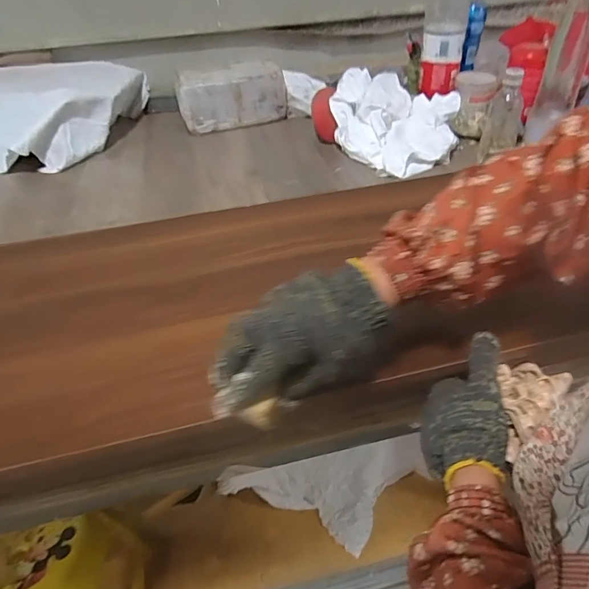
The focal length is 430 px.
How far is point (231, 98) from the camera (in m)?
0.930
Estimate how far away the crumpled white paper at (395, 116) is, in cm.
85.2
